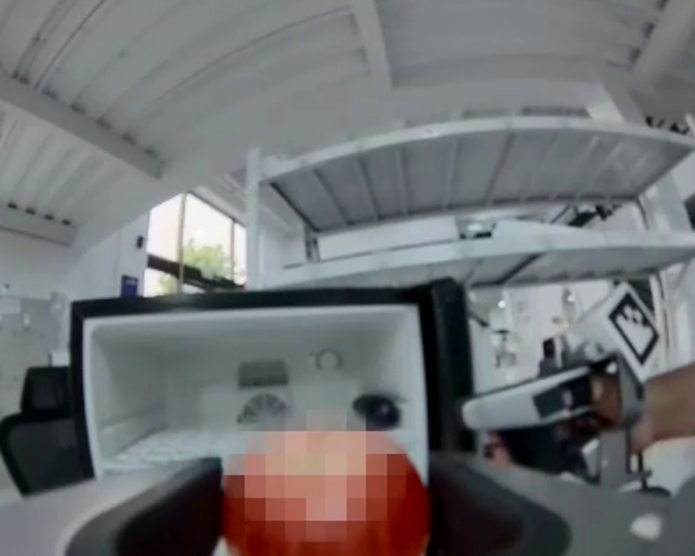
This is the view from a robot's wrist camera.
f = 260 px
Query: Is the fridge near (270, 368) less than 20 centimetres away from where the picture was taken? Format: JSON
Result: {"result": false}
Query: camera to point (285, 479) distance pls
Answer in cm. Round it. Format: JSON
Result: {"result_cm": 8}
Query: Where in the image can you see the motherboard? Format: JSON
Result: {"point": null}
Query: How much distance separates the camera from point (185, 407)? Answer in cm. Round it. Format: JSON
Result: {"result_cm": 37}
